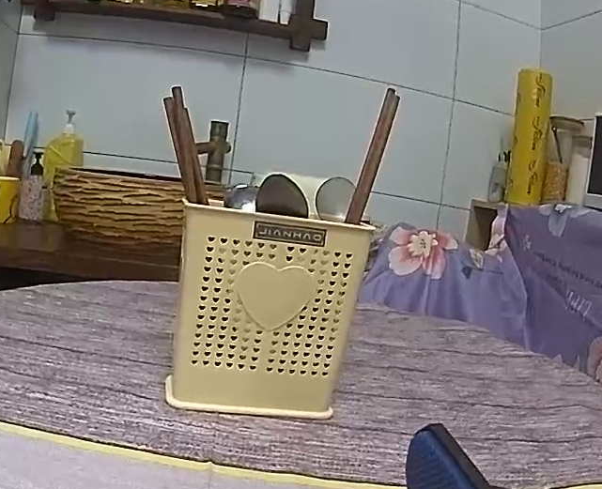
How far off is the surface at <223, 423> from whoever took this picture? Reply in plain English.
The distance between the lens and the surface at <223, 423> is 40.3 centimetres.
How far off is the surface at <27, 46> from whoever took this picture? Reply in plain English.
The distance between the lens and the surface at <27, 46> is 129.3 centimetres.
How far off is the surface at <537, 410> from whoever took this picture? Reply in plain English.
The distance between the lens and the surface at <537, 410> is 52.2 centimetres.
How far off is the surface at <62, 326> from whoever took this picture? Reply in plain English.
The distance between the lens and the surface at <62, 326> is 54.8 centimetres.
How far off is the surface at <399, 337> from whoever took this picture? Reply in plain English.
The distance between the lens and the surface at <399, 337> is 72.6 centimetres.
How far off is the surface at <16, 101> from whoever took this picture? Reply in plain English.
The distance between the lens and the surface at <16, 101> is 130.6 centimetres.
